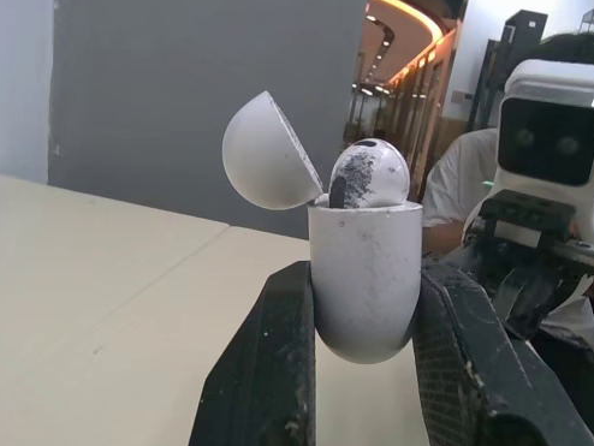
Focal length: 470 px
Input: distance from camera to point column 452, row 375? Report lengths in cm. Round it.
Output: around 7 cm
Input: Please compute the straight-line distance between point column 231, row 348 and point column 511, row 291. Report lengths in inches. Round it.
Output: around 6 in
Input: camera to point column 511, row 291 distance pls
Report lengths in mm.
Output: around 191 mm
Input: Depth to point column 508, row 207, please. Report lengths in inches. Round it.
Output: around 8 in
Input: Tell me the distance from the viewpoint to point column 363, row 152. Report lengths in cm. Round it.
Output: around 8 cm
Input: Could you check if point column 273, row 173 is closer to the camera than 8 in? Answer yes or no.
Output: yes
